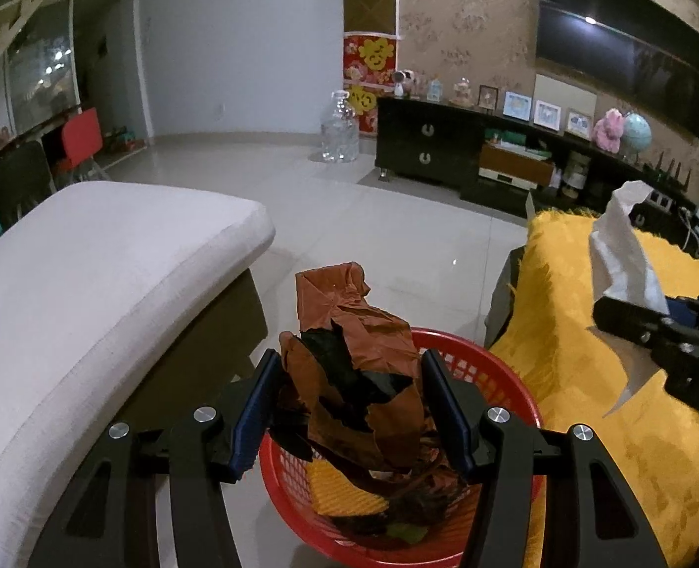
Which is the more distant of the red basket at <487, 363> and the crumpled brown paper at <358, 348>?
the red basket
What depth would a depth sensor at the camera report for the point at <548, 355>? [inches]
10.3 inches
How far into the scene is the point at <584, 293>, counting from the camera? [inches]
12.4 inches
Find the distance between the point at <349, 314> and the camera. [inches]
4.1 inches
How far off is the point at <436, 108> from whoever took this picture? [inches]
45.3 inches
Can you tell how much farther the camera is from the point at <308, 262> than from the point at <362, 343>? [inches]
35.9 inches
Between the crumpled brown paper at <358, 348> and the point at <349, 314>, how far is it? [inches]
0.6 inches
